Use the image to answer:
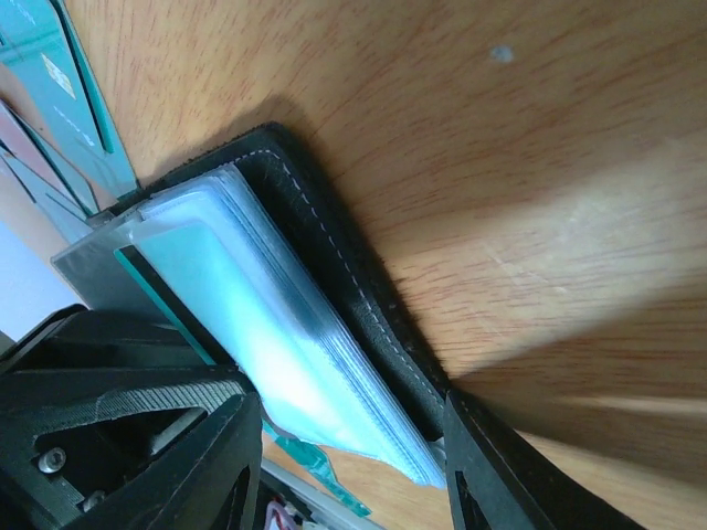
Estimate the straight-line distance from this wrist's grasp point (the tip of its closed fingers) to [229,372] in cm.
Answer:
5.5

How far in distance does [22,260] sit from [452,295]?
86.7 cm

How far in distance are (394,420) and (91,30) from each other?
0.107m

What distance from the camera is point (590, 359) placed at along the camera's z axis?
0.204ft

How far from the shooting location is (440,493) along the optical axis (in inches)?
5.94

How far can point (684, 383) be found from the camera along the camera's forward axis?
0.055m

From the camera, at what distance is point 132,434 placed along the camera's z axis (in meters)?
0.162

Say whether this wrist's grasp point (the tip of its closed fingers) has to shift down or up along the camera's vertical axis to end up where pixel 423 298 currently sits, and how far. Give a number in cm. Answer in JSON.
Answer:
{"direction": "up", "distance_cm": 2.7}

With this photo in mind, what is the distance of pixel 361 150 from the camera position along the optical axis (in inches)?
2.52

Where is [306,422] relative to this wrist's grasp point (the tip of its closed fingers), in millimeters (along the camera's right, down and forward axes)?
(-14, 15, 37)

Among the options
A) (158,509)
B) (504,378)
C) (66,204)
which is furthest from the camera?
(66,204)

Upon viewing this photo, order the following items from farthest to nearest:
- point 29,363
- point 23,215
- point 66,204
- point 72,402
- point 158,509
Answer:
point 23,215
point 66,204
point 29,363
point 72,402
point 158,509

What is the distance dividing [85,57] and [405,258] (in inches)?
3.55

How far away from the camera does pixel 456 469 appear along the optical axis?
89 mm

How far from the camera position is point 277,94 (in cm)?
6.7

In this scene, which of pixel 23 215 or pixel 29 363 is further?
pixel 23 215

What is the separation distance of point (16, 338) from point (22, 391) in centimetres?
74.1

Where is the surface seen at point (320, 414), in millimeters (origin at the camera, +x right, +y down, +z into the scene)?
(-8, 42, 120)

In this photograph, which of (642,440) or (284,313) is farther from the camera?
(284,313)

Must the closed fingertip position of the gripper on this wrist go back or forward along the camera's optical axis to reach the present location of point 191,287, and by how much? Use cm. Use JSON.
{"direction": "forward", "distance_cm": 2.2}

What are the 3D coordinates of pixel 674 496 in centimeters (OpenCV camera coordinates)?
(5.3, 3.9, 7.1)

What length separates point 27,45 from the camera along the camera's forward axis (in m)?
0.114

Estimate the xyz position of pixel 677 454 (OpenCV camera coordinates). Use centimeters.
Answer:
(4.9, 2.9, 6.4)

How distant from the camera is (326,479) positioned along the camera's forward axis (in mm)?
286

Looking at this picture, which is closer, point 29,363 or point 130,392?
point 130,392

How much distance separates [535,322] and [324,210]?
3.8 cm

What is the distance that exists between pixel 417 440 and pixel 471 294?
0.047 meters
